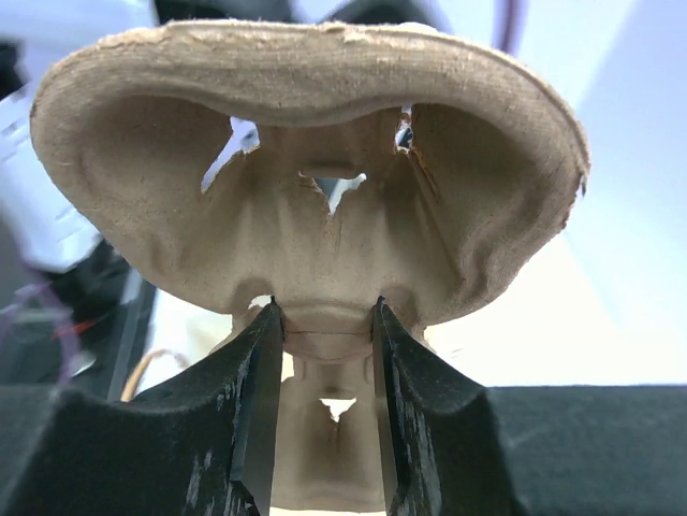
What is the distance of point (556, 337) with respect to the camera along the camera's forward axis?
26.18 inches

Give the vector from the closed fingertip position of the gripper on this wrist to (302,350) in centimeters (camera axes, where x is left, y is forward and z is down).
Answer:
(1.0, 0.4, 1.3)

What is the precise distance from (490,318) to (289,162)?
609 millimetres

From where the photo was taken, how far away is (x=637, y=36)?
0.625 m

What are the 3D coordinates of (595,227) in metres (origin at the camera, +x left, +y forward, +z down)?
(-0.431, 0.724, -0.057)

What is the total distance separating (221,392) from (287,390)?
0.104 meters

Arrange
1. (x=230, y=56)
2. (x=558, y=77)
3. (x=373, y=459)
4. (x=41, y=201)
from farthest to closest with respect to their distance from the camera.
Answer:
(x=558, y=77)
(x=41, y=201)
(x=373, y=459)
(x=230, y=56)

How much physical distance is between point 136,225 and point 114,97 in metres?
0.037

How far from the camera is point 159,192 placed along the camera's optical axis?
10.8cm

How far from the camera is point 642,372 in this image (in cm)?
62.8

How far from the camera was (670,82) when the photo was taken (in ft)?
1.884

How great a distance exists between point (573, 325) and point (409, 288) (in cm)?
65.5

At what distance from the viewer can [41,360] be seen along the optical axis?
55.4cm

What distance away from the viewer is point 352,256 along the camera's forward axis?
0.450 ft

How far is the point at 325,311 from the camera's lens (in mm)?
137

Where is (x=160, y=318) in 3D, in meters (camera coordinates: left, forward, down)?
(0.271, 0.612, 0.085)

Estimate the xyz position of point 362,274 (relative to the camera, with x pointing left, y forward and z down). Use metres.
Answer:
(-0.005, 0.137, 0.005)

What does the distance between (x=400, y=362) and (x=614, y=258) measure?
0.727 meters

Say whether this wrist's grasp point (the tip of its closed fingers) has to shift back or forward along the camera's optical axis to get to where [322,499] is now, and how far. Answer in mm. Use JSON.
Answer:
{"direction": "forward", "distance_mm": 38}

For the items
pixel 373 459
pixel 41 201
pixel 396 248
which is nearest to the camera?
pixel 396 248

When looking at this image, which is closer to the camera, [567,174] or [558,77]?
[567,174]

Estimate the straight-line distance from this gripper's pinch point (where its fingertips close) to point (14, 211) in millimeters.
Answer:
446

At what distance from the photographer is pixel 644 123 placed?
61.6 centimetres

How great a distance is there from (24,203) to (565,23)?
75.2 centimetres

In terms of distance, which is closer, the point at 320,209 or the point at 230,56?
the point at 230,56

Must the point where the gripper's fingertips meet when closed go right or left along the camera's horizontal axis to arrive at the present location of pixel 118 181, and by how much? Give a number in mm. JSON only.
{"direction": "left", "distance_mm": 48}

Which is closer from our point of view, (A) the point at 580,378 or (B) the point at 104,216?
(B) the point at 104,216
